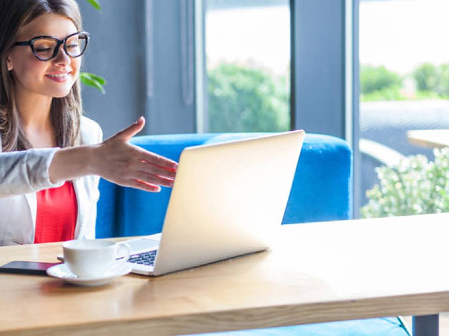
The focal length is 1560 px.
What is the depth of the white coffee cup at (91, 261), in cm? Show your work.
Edge pixels: (63, 257), (127, 257)
Physical size ≈ 12.1 cm
Size in the image = 127 - 63 = 64 px
Depth = focal length · physical size / size in the image = 1560 · 12.1 / 64 = 294.9 cm
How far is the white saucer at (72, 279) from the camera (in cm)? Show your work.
Edge pixels: (46, 272), (130, 272)
Physical size ≈ 16.1 cm
Size in the image = 130 - 46 = 84 px
Depth = focal length · physical size / size in the image = 1560 · 16.1 / 84 = 299.0 cm
